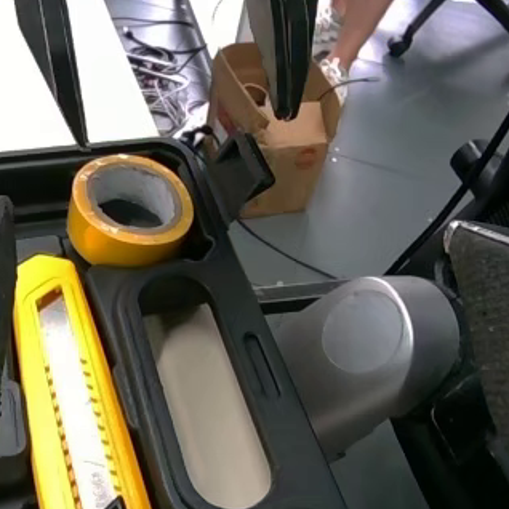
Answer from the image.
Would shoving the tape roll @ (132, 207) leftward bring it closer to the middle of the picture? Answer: no
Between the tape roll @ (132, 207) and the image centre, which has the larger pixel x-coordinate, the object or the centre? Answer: the centre
